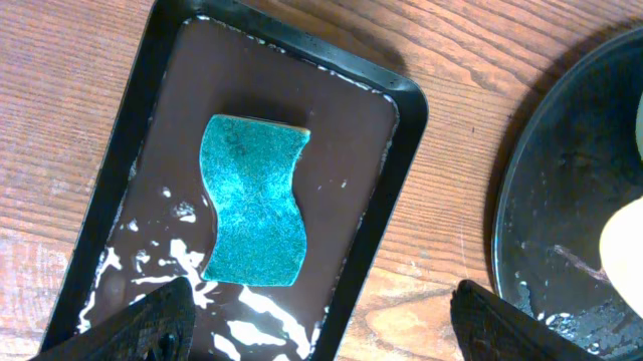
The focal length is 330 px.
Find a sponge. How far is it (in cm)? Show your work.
Pixel: (251, 146)
Endpoints: (250, 285), (256, 119)
Size in pixels = sqrt((256 - 250)**2 + (285 - 119)**2) = 166 px
Real size ~ 11.7 cm
Depth = focal length * real size / size in pixels = 330 * 11.7 / 166 = 23.3 cm
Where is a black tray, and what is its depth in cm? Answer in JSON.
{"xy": [105, 204], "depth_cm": 21.3}
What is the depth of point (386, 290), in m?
0.29
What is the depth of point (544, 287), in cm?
31.5
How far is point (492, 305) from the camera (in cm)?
7.6
